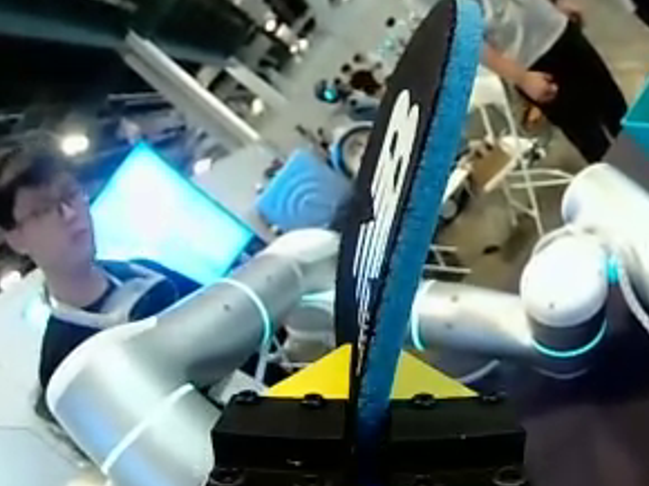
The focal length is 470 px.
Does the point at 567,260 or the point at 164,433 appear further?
the point at 567,260

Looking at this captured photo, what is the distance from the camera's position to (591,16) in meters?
3.51

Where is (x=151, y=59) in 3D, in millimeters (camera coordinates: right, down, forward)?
(-2408, -2392, 5745)

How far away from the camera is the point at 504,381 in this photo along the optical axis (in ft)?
2.45

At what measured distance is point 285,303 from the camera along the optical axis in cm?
60.3

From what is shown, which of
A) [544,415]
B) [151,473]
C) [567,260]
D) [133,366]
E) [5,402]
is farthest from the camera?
[5,402]

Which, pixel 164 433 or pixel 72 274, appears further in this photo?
pixel 72 274

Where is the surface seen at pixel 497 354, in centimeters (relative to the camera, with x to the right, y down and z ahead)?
(21.8, 14.9, 56.7)

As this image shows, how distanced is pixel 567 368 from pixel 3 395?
3.07 metres

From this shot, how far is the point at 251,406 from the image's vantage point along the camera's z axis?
91 mm

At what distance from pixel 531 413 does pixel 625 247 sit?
336 mm

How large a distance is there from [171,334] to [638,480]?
53.3 cm

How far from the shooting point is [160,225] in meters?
1.92

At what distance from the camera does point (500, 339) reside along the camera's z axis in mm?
549

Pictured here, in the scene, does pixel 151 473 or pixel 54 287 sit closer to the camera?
pixel 151 473

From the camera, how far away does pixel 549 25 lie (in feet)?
4.39

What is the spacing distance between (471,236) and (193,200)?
76.77 inches

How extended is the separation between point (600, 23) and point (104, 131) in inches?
249.04

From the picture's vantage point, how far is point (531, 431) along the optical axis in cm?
61.9

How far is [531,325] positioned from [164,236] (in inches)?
66.79

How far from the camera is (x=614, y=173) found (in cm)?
48.2

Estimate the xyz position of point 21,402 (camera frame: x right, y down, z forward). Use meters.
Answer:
(-1.885, 1.048, 2.378)

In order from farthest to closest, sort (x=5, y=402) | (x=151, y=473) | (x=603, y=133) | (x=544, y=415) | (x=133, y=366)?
(x=5, y=402) → (x=603, y=133) → (x=544, y=415) → (x=133, y=366) → (x=151, y=473)
